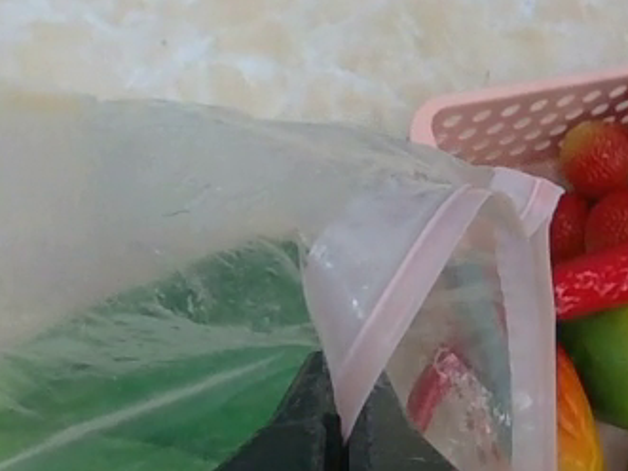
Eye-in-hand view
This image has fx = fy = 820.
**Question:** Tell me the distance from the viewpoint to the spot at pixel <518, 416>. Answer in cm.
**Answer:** Roughly 16.5 cm.

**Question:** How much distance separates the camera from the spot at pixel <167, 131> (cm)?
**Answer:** Roughly 38.2 cm.

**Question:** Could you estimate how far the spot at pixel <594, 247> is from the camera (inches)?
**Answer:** Roughly 14.2 in.

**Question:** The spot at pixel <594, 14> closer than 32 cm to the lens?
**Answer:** No.

